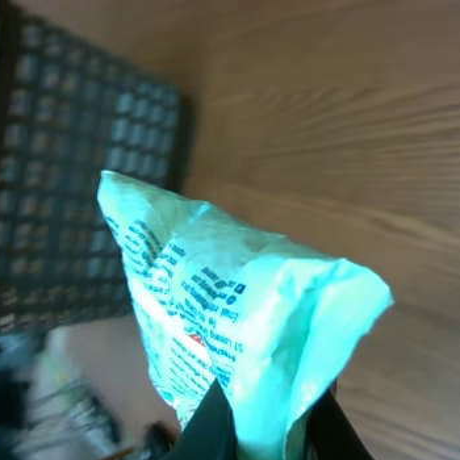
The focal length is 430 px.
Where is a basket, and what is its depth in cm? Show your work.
Position in the image: (57, 113)
Edge pixels: (24, 330), (79, 40)
Size in pixels = √((79 − 24)² + (330 − 40)²) = 295 px
Actual size ≈ 34.8 cm
Depth = focal length × actual size ÷ size in pixels = 430 × 34.8 ÷ 295 = 50.7 cm
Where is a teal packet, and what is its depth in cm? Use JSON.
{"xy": [287, 302], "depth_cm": 7.4}
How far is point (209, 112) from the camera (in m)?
0.616
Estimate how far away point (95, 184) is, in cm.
53.4
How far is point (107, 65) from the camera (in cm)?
51.3
